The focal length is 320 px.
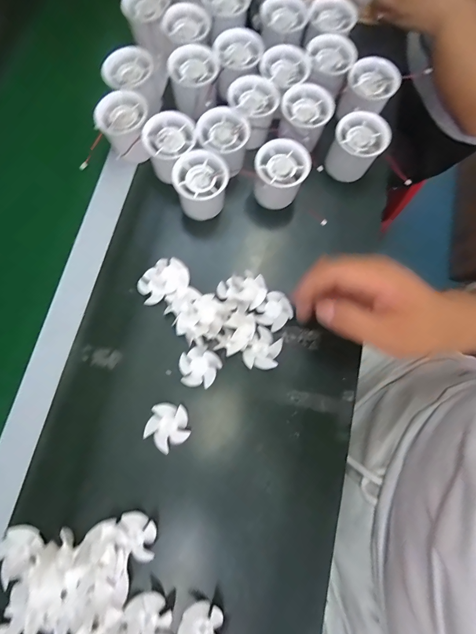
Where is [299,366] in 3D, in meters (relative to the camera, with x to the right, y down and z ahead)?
(0.065, 0.052, 0.349)

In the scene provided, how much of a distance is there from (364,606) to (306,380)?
0.237 metres

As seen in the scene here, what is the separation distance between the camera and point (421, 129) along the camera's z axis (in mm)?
582

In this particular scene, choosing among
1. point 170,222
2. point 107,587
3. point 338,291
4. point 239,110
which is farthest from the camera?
point 170,222

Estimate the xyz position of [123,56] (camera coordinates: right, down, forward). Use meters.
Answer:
(-0.130, -0.297, 0.348)

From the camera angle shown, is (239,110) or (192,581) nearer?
(192,581)

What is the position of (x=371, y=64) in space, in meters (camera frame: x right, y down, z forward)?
(0.156, -0.296, 0.367)

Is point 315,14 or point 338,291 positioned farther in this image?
point 315,14

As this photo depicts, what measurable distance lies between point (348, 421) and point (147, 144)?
358 millimetres

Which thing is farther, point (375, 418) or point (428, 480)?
point (375, 418)

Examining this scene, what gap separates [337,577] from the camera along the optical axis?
37.4 centimetres

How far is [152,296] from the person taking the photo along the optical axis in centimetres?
34.2

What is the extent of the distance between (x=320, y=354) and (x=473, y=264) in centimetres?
99.8

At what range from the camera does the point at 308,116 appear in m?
0.360

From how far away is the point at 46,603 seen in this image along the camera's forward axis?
0.280 meters

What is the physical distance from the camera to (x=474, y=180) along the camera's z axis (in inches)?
37.28

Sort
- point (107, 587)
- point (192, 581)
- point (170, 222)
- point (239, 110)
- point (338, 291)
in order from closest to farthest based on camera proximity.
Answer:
point (338, 291) < point (107, 587) < point (192, 581) < point (239, 110) < point (170, 222)

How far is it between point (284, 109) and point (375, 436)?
15.62 inches

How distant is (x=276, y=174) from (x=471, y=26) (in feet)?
1.018

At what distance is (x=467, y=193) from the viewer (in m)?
0.974

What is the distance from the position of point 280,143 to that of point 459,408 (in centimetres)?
32.6

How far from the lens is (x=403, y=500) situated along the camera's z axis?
0.319 m

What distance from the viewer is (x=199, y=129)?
33.6cm
